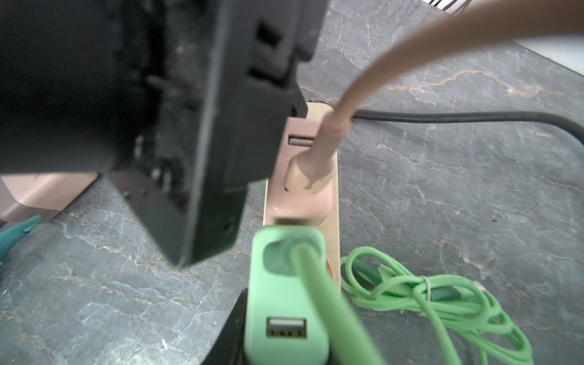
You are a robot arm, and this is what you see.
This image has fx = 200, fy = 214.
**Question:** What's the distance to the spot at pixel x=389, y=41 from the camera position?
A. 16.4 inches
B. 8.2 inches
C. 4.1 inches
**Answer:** B

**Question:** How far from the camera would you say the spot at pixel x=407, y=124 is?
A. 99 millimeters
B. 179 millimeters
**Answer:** B

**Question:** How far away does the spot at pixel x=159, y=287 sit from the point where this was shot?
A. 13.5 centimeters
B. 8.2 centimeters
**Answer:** A

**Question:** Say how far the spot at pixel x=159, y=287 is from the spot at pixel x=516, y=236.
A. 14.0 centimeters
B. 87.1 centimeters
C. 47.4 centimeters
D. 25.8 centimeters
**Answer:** D

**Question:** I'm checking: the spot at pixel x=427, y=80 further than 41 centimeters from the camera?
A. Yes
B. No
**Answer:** B

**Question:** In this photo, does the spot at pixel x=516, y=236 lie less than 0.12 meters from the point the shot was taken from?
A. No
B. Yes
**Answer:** A

